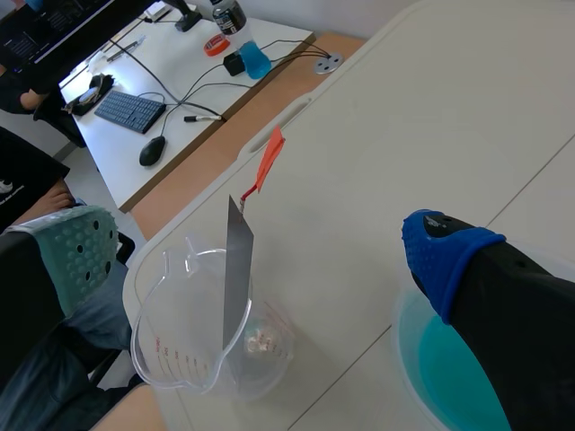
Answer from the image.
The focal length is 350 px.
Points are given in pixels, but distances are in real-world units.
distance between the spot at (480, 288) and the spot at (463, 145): 26.1 centimeters
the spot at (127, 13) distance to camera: 112.3 centimeters
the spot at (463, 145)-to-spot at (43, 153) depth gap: 75.9 centimeters
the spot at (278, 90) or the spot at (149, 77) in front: the spot at (278, 90)
